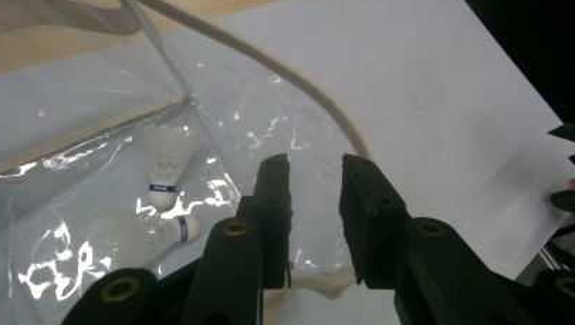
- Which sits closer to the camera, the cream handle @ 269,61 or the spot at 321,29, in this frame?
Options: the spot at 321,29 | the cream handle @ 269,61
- the cream handle @ 269,61
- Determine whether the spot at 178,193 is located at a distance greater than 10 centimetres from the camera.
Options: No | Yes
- Yes
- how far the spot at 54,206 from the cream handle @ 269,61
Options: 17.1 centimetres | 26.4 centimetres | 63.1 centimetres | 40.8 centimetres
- 26.4 centimetres
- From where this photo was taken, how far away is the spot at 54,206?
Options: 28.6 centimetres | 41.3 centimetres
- 28.6 centimetres
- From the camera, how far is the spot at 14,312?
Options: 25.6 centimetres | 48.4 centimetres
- 25.6 centimetres
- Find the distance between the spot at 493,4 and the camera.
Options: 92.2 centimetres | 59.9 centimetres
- 59.9 centimetres
